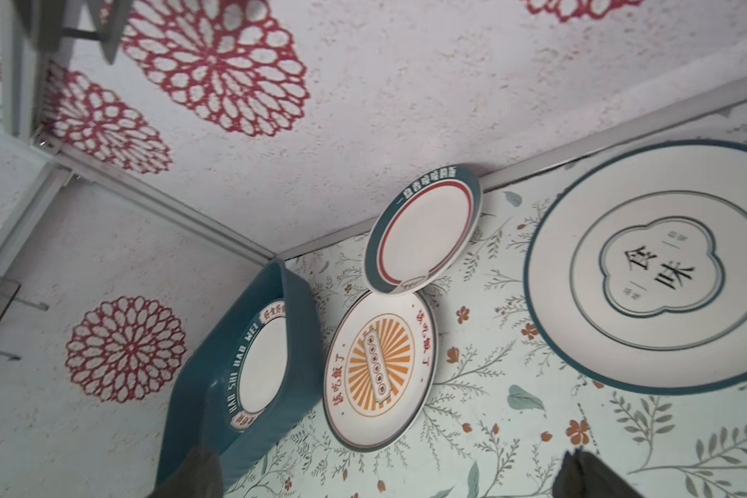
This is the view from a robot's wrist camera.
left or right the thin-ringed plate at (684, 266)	right
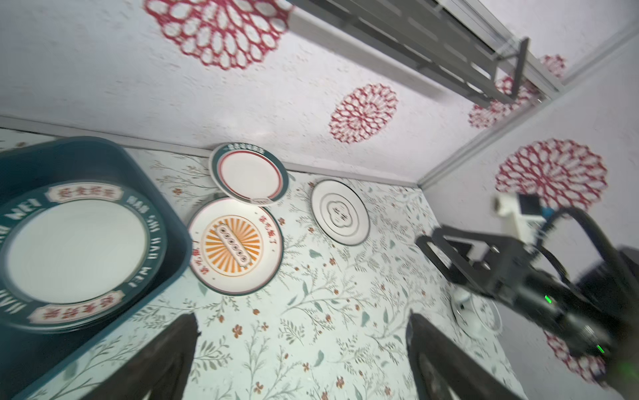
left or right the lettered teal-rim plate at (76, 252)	left
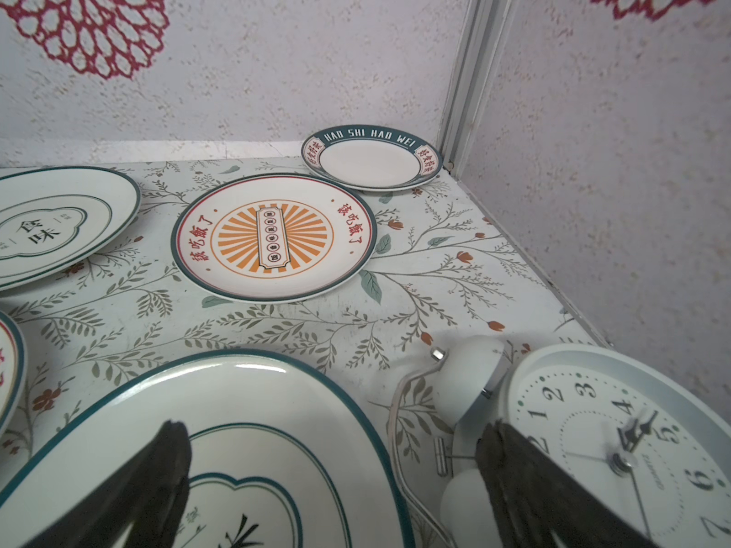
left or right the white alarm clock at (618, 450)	right
